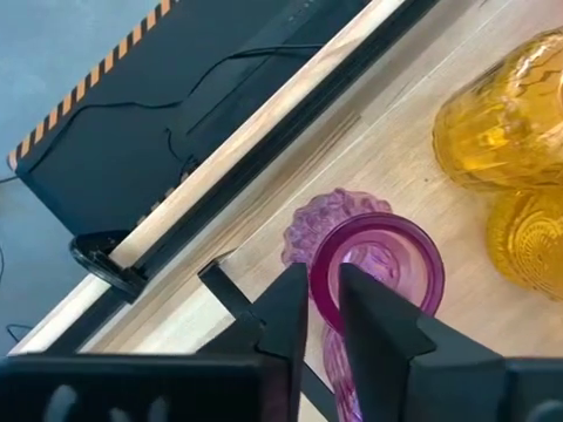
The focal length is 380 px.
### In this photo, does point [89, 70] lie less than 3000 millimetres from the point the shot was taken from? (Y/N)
Y

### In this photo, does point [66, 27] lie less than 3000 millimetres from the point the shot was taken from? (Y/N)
Y

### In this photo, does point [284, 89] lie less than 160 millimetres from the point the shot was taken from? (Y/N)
N

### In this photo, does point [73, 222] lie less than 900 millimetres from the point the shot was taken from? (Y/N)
N

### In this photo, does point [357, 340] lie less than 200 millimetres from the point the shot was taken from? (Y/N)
Y

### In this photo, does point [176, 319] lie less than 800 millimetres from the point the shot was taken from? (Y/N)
Y

